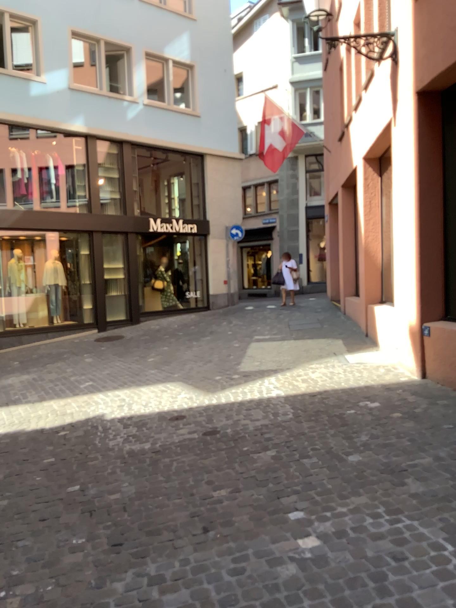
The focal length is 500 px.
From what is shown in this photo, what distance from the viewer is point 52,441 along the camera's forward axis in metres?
4.93

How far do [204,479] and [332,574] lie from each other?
1.44 meters

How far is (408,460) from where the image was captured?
354 cm

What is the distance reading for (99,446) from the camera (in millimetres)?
4621

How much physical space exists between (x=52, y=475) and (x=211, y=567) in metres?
2.06

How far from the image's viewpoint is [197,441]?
4.44 metres

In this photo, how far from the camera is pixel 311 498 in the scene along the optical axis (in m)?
3.13

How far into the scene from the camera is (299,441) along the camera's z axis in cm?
415

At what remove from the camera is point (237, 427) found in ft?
15.4

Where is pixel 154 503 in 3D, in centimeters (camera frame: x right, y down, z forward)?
(-49, 132, 332)

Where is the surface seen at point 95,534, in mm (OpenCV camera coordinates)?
(-793, 1374, 2988)

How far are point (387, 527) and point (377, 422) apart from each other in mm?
1765

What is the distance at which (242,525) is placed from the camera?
9.52ft

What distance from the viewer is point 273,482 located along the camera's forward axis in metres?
3.44

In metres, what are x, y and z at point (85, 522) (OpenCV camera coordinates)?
(-0.90, 1.38, 3.16)
